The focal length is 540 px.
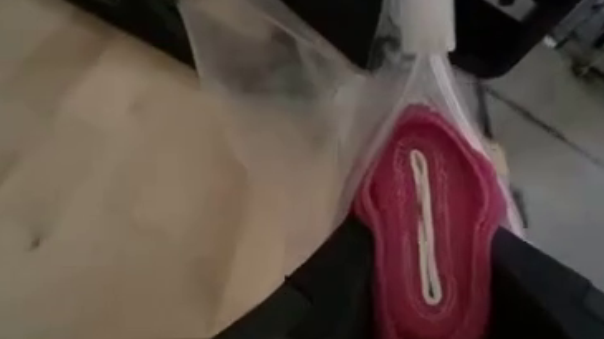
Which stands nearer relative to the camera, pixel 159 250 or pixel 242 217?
pixel 159 250

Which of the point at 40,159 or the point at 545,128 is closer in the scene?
the point at 40,159

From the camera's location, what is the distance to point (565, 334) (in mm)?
59

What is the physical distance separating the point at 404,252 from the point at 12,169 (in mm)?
382

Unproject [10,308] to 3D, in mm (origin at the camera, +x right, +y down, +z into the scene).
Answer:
(-174, 83, 351)

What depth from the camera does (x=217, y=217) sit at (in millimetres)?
465

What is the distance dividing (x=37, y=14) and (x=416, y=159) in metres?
0.489

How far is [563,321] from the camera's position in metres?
0.061

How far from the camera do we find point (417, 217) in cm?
9.0

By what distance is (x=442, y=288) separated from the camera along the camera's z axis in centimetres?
8.5

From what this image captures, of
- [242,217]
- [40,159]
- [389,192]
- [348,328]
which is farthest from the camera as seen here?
[242,217]

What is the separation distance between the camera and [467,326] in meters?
0.083

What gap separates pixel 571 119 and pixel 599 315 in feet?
12.334

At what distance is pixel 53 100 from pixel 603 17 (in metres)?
4.670

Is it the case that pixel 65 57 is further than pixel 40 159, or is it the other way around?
pixel 65 57

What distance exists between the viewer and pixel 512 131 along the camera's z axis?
9.163 feet

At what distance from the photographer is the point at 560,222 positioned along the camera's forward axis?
2.509 meters

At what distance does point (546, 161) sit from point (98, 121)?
2.809m

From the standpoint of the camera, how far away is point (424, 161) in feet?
0.312

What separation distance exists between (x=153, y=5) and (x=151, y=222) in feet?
0.737

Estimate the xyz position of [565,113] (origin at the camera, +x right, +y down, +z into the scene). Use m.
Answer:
(1.750, -0.372, 3.376)

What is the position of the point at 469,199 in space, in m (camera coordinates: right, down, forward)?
(0.030, 0.005, 0.092)

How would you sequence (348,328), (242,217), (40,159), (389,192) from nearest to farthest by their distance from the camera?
(348,328) → (389,192) → (40,159) → (242,217)
